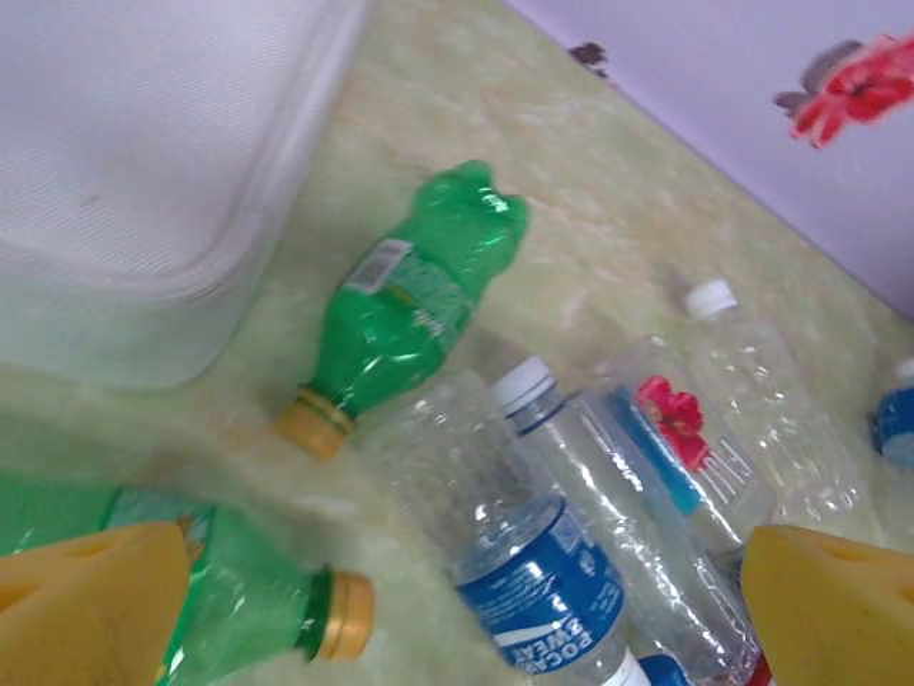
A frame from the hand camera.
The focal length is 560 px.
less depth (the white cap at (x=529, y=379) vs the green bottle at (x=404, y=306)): The green bottle.
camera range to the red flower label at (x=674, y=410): 30.9 centimeters.
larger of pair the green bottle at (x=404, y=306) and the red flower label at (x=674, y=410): The green bottle.
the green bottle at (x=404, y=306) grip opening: 5.5 centimeters.
